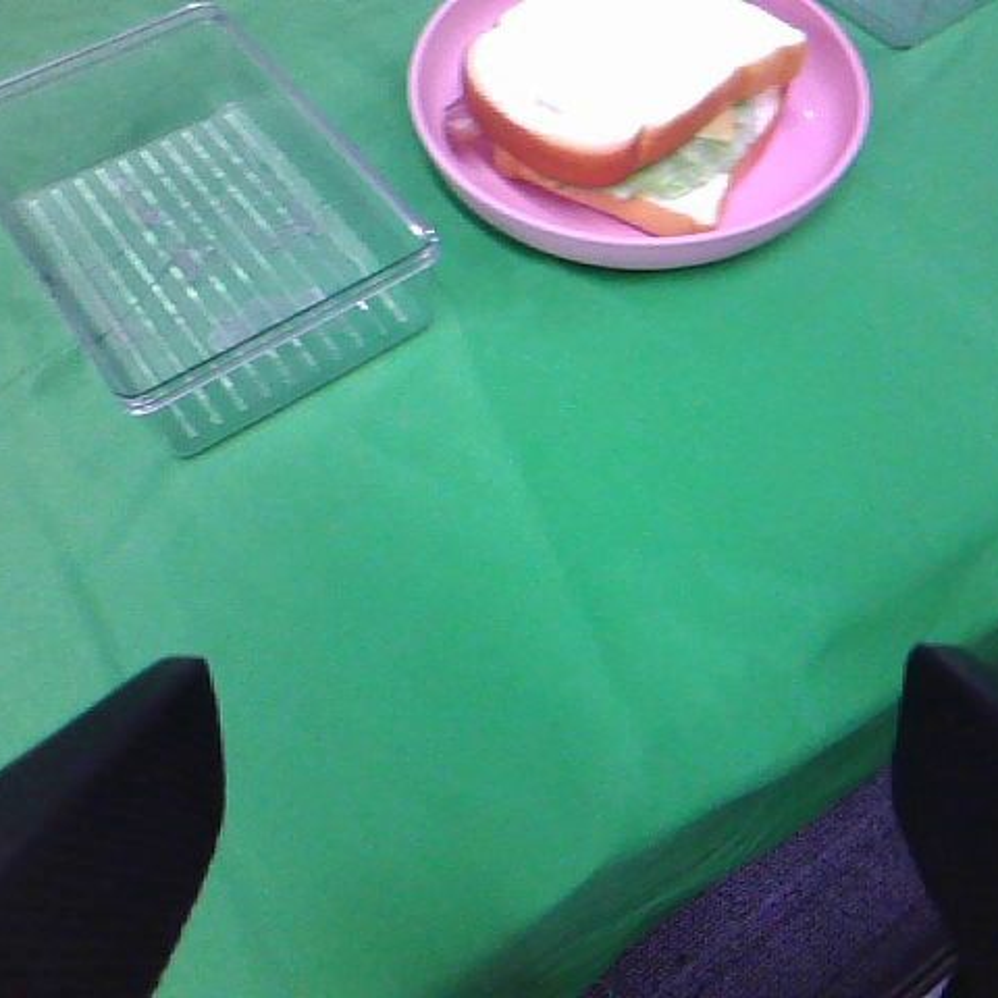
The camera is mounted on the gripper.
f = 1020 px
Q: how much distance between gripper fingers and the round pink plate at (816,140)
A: 41.6 centimeters
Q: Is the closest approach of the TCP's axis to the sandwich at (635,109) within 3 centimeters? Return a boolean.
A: False
